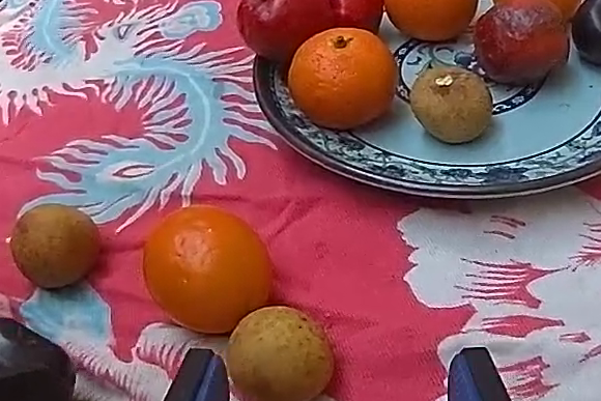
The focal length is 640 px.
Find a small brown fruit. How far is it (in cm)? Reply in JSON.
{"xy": [55, 240], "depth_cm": 17.0}
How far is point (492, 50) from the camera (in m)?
0.198
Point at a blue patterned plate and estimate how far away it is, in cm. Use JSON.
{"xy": [555, 134], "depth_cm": 19.1}
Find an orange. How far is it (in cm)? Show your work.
Location: (204, 255)
Opposite edges: (158, 305), (253, 230)
Size in the image = sqrt((253 - 158)^2 + (305 - 230)^2) = 121 px
Real size: about 3.0 cm
Distance from the camera = focal length * real size / size in the image = 640 * 3.0 / 121 = 15.9 cm
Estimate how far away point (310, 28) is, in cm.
20.5
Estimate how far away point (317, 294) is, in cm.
16.7
